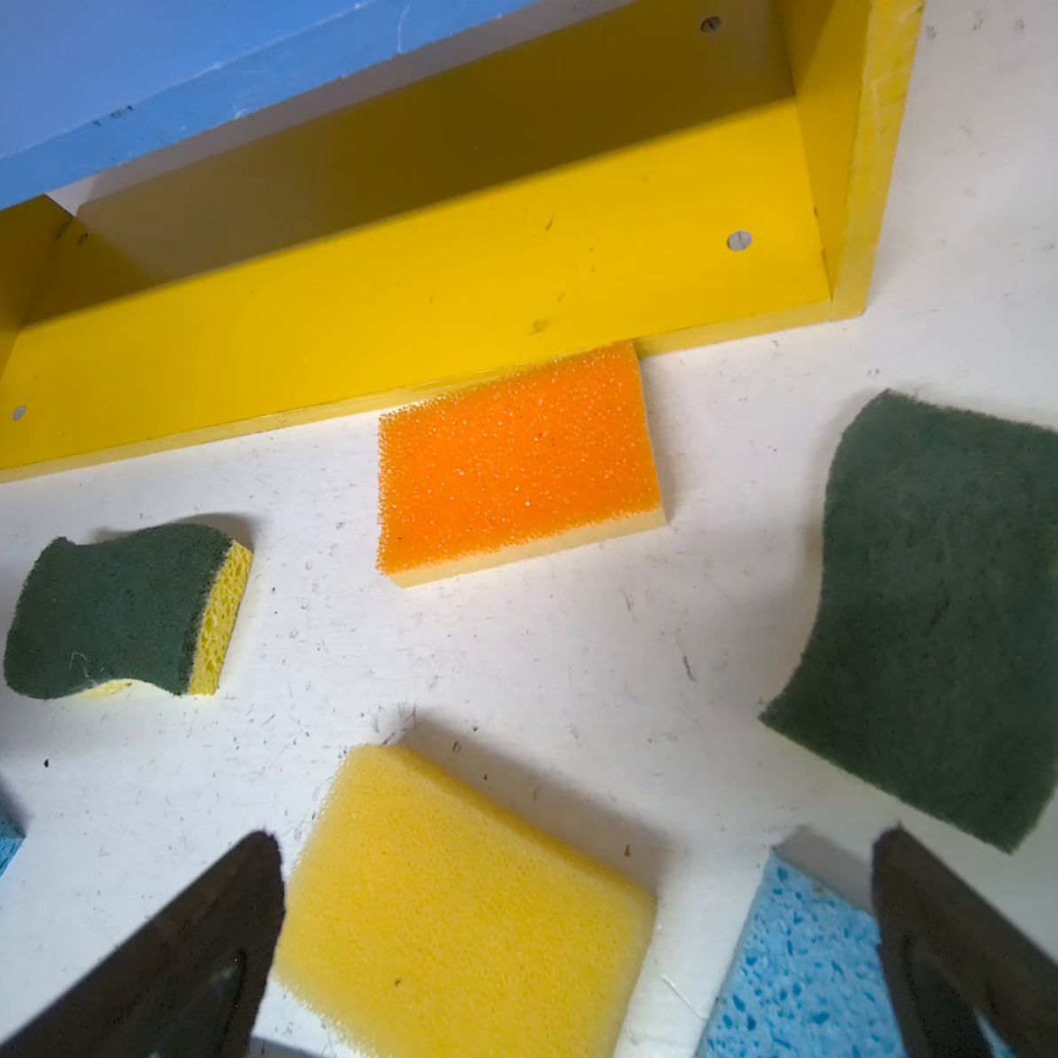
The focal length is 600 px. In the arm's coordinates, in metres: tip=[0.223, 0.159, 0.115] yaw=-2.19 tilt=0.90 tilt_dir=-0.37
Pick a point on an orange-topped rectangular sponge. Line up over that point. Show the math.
Orange-topped rectangular sponge: at (518, 468)
Going straight down, the gripper lands at: (681, 827)
Error right in the image ≈ -0.053 m
Error up in the image ≈ 0.118 m
Image right, in the arm's axes = (cos(yaw), sin(yaw)) = (cos(-2.19), sin(-2.19)) = (-0.580, -0.814)
Image up, in the arm's axes = (-sin(yaw), cos(yaw)) = (0.814, -0.580)
Move = error right * image right + error up * image up = -0.053 * (-0.580, -0.814) + 0.118 * (0.814, -0.580) = (0.127, -0.025) m
New position = tip + move = (0.223, 0.159) + (0.127, -0.025) = (0.350, 0.134) m
Distance to move = sqrt(0.127^2 + (-0.025)^2) = 0.129 m
Lined up to begin with (within 0.02 m)? 0.129 >= 0.02, so no
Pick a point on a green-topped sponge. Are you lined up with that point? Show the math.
Green-topped sponge: at (130, 604)
Going straight down, the gripper lands at: (681, 827)
Error right in the image ≈ -0.236 m
Error up in the image ≈ 0.079 m
Image right, in the arm's axes = (cos(yaw), sin(yaw)) = (cos(-2.19), sin(-2.19)) = (-0.580, -0.814)
Image up, in the arm's axes = (-sin(yaw), cos(yaw)) = (0.814, -0.580)
Move = error right * image right + error up * image up = -0.236 * (-0.580, -0.814) + 0.079 * (0.814, -0.580) = (0.201, 0.146) m
New position = tip + move = (0.223, 0.159) + (0.201, 0.146) = (0.424, 0.305) m
Distance to move = sqrt(0.201^2 + 0.146^2) = 0.248 m
Lined up (within 0.02 m)? 0.248 >= 0.02, so no
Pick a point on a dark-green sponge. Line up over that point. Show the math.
Dark-green sponge: at (929, 692)
Going straight down, the gripper lands at: (681, 827)
Error right in the image ≈ 0.073 m
Error up in the image ≈ 0.034 m
Image right, in the arm's axes = (cos(yaw), sin(yaw)) = (cos(-2.19), sin(-2.19)) = (-0.580, -0.814)
Image up, in the arm's axes = (-sin(yaw), cos(yaw)) = (0.814, -0.580)
Move = error right * image right + error up * image up = 0.073 * (-0.580, -0.814) + 0.034 * (0.814, -0.580) = (-0.015, -0.079) m
New position = tip + move = (0.223, 0.159) + (-0.015, -0.079) = (0.208, 0.080) m
Distance to move = sqrt((-0.015)^2 + (-0.079)^2) = 0.080 m
Lined up to begin with (within 0.02 m)? 0.080 >= 0.02, so no
